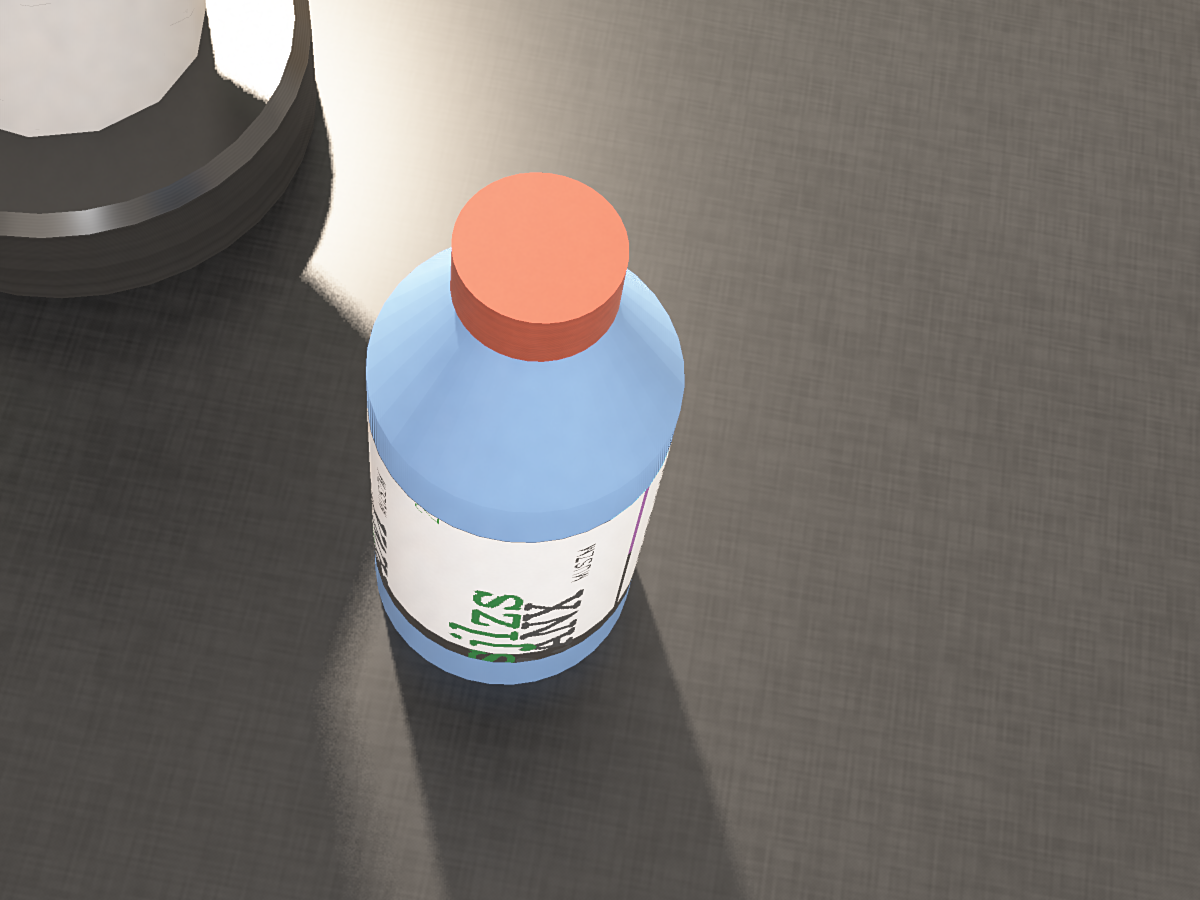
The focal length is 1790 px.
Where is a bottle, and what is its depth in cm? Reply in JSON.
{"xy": [518, 432], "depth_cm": 31.7}
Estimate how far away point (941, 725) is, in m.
0.42
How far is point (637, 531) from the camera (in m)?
0.37
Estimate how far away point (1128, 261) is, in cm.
48.0
